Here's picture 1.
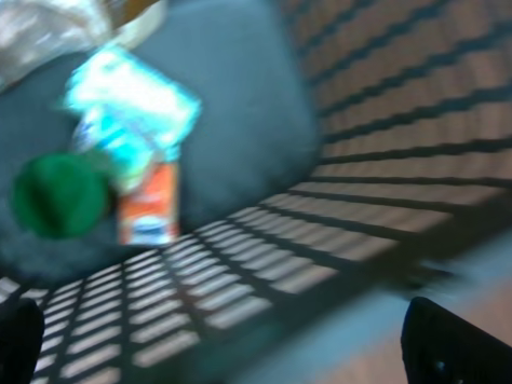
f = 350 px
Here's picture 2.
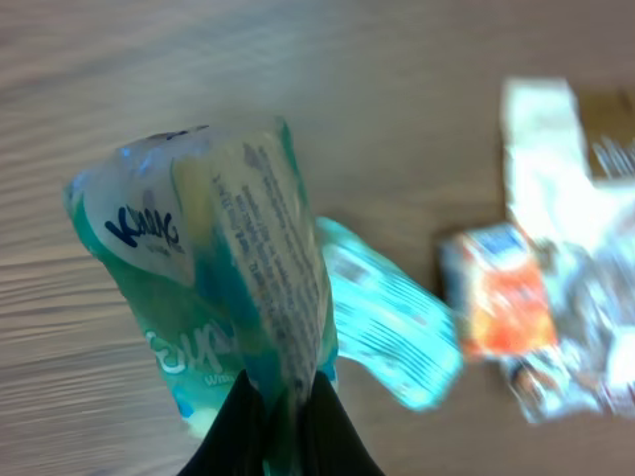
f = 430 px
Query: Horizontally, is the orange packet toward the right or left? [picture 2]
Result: Right.
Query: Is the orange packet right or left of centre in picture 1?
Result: Left.
